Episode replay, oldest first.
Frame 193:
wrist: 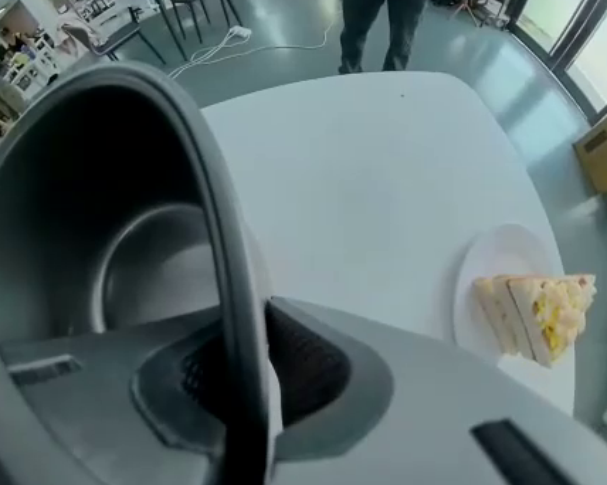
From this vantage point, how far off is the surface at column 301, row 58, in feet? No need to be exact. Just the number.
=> 4
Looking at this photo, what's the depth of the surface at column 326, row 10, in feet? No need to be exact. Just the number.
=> 4
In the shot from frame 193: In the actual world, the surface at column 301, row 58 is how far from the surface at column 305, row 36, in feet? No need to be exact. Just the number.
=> 1
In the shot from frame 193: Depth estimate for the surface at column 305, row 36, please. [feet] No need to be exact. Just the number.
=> 4
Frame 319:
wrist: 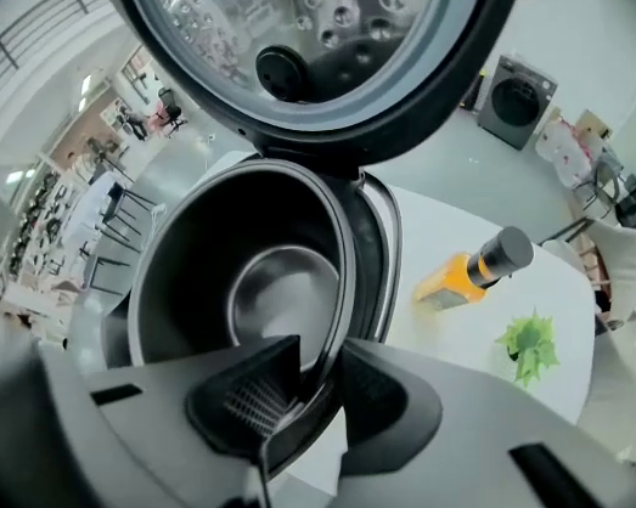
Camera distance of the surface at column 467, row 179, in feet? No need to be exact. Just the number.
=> 4
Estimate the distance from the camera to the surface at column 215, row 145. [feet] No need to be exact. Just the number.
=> 7
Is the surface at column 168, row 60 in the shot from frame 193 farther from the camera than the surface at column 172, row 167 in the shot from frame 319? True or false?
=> false
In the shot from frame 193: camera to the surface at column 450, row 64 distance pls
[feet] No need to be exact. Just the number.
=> 4
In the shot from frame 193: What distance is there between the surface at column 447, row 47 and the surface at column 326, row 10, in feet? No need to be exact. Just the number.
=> 4
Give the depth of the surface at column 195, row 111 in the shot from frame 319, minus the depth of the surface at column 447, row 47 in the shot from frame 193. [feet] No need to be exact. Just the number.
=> 6
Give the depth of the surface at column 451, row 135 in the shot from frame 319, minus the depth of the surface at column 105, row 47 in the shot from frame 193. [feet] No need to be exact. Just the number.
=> 2
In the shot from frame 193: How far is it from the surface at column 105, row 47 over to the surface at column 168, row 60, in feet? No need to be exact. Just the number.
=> 2
